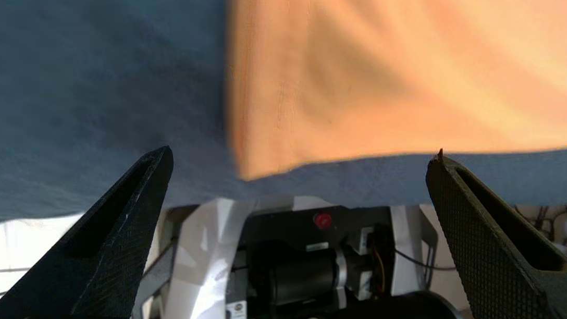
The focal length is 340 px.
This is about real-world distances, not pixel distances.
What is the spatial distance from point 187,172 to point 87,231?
65mm

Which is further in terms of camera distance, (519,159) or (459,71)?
(519,159)

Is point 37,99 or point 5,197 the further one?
point 5,197

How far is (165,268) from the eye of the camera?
1.636 feet

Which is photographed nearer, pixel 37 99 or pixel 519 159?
pixel 37 99

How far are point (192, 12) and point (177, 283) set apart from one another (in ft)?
1.541

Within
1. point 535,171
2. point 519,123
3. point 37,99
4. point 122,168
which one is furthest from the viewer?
point 535,171

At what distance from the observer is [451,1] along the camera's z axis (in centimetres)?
13.6

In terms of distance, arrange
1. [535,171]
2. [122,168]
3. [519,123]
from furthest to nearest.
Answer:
[535,171] > [519,123] > [122,168]

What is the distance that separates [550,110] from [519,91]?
0.091 feet

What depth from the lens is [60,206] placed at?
5.90 inches

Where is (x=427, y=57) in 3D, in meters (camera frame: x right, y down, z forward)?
(0.059, -0.042, 0.142)

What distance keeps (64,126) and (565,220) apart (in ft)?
5.099

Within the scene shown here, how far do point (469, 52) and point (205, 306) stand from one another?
48.7 centimetres

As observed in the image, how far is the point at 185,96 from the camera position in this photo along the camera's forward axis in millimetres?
121

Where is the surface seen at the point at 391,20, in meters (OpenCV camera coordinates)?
(0.040, -0.051, 0.128)

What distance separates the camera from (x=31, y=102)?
107mm

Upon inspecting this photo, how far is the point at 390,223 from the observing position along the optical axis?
61.8 centimetres

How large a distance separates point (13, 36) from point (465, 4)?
15.8 cm

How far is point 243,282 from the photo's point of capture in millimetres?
565

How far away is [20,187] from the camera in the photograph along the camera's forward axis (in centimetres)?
13.0

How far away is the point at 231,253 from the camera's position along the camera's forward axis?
19.66 inches

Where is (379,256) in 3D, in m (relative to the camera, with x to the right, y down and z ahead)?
(0.191, 0.193, 0.674)
